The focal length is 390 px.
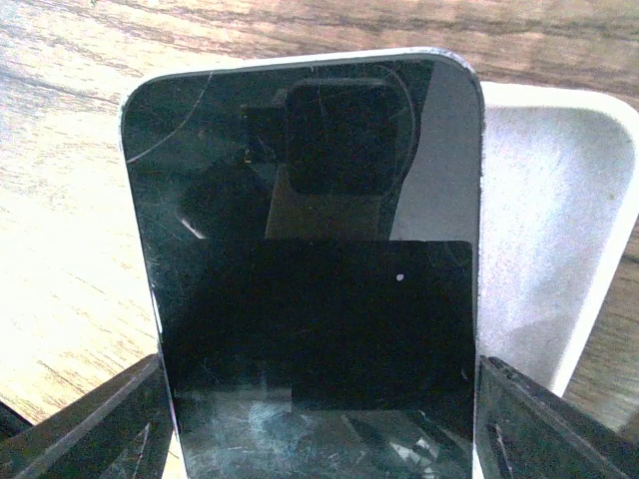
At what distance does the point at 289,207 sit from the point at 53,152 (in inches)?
4.97

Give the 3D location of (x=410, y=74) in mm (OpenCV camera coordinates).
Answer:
(17, -30, 71)

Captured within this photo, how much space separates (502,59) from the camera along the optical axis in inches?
3.29

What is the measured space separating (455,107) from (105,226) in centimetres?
13.5

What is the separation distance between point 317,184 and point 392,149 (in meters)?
0.016

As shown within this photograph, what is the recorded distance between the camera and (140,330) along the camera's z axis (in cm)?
15.6

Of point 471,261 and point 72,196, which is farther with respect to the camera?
point 72,196

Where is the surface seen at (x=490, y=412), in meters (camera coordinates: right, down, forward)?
(0.038, 0.038, 0.084)

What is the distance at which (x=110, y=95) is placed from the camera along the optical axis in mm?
134

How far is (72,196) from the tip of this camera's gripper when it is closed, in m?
0.127

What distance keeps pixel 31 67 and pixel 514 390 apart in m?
0.189

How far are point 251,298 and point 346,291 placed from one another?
0.021m

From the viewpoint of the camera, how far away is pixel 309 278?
0.083m

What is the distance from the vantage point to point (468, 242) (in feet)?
0.260

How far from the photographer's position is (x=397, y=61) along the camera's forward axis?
71 mm

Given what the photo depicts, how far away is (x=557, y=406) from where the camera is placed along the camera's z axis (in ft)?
0.218

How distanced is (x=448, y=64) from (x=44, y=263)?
0.605 ft

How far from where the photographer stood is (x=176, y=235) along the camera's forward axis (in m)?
0.082

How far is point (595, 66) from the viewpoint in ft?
0.254

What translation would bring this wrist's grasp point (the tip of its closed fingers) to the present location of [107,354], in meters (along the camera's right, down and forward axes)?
(-0.094, 0.016, 0.074)

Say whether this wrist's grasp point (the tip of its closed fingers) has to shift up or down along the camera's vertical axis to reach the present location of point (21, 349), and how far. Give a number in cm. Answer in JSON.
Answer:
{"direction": "down", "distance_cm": 2.3}

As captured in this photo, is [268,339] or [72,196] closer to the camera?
[268,339]

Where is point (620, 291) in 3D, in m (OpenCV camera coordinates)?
(0.066, 0.011, 0.084)

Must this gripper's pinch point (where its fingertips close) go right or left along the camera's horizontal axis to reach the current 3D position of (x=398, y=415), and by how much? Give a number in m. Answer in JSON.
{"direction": "right", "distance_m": 0.017}
